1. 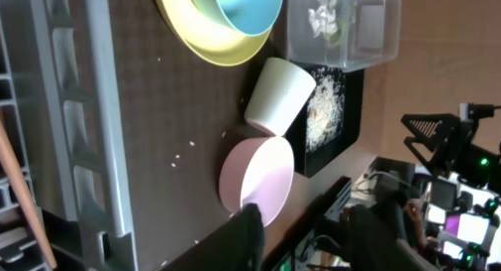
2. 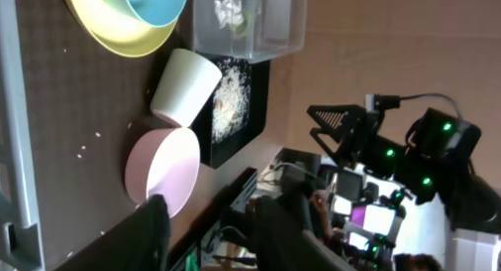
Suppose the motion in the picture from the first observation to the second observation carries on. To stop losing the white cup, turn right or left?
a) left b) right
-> a
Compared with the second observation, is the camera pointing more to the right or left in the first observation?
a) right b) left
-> b
